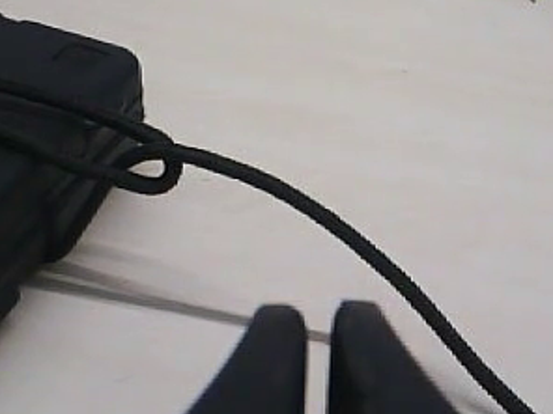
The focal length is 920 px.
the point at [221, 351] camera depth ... 14 inches
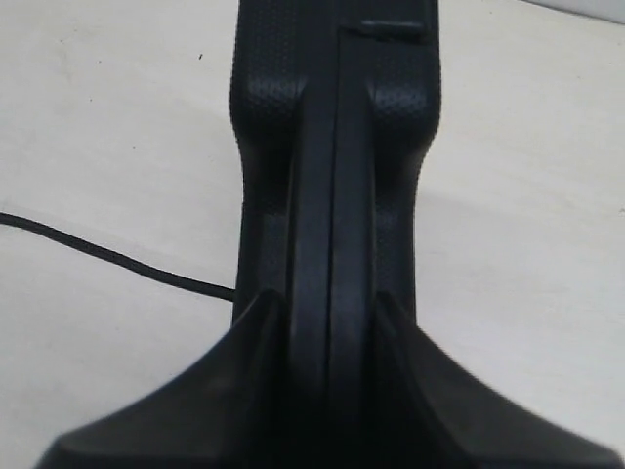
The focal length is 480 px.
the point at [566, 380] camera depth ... 12 inches
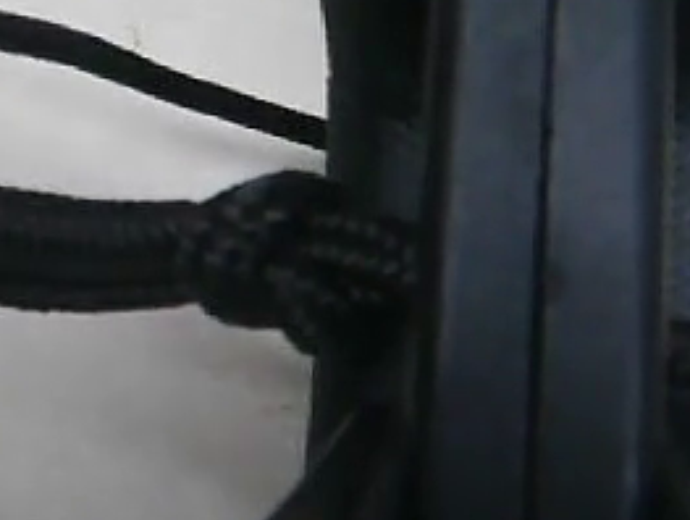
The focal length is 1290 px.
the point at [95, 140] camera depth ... 13 inches
